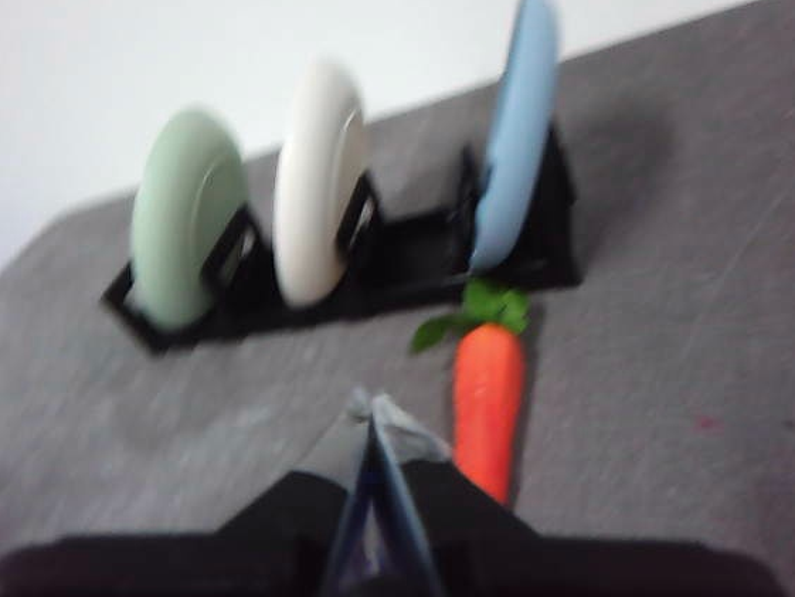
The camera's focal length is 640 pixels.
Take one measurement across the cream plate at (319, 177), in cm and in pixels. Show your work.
Real span ≈ 18.3 cm
Edges: (291, 307), (342, 65)
Span in the image = √((342 − 291)² + (307 − 65)²) = 247 px
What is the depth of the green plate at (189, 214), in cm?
52.9
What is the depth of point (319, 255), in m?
0.461
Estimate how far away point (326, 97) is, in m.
0.427
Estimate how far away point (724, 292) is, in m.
0.391
